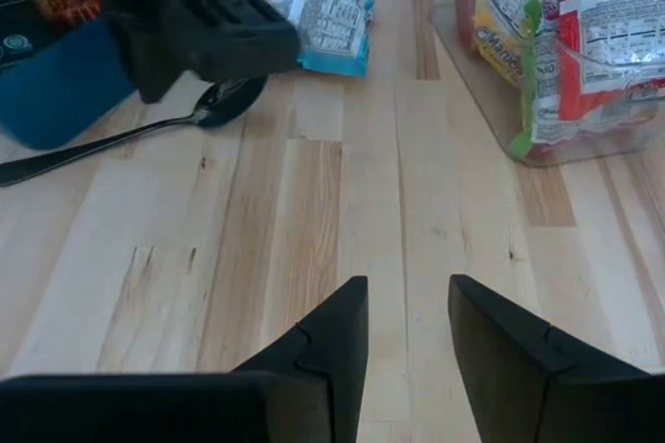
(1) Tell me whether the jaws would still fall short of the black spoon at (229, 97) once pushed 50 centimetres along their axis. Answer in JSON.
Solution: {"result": false}
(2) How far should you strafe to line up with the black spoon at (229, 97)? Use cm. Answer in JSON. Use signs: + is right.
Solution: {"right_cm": -12.4}
